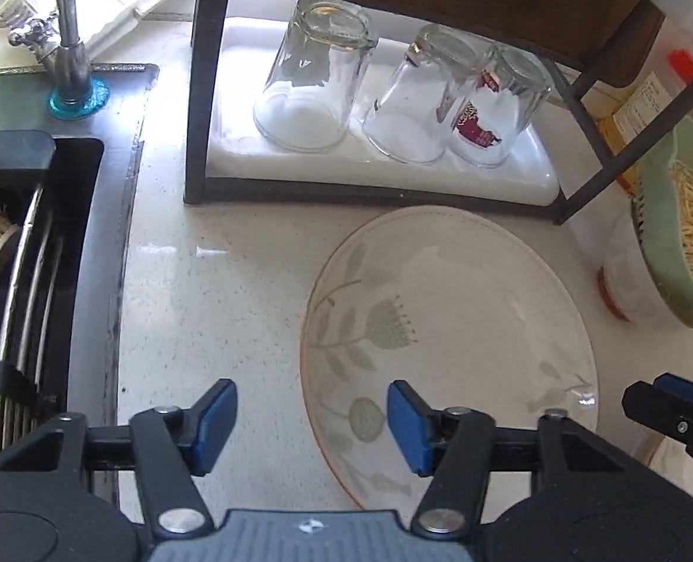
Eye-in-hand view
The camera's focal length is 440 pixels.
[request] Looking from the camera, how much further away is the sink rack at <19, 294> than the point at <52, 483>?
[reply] 0.144 m
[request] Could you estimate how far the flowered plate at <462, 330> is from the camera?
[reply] 0.259 m
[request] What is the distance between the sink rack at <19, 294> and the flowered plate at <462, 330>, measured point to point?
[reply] 0.261 m
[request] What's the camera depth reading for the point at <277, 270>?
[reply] 0.238 m
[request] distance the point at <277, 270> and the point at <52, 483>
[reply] 0.186 m
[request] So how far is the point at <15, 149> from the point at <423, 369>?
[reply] 0.284 m
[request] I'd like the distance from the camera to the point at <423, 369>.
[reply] 0.238 m
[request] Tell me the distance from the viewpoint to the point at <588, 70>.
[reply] 0.285 m
